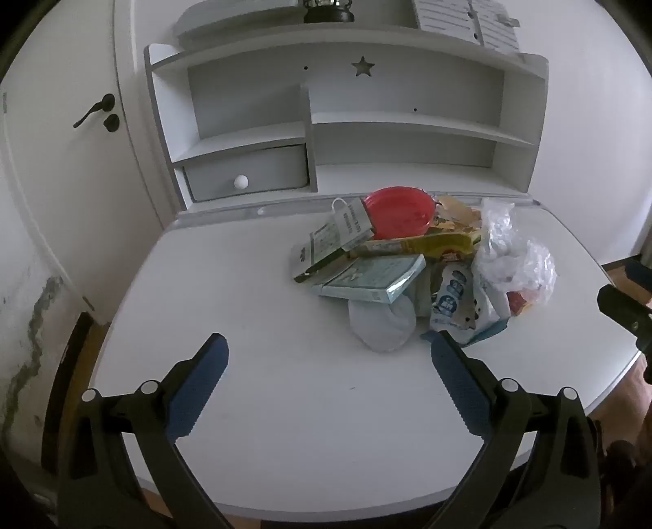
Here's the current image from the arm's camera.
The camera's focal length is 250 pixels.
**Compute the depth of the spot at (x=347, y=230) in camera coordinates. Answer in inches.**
9.7 in

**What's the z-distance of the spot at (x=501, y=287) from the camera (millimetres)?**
159 mm

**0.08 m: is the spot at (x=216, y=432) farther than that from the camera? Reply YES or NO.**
YES

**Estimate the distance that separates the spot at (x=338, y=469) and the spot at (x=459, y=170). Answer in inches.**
23.8 in

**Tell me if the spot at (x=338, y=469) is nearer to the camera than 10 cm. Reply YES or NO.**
NO

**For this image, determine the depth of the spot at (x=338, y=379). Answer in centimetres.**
18.7 cm

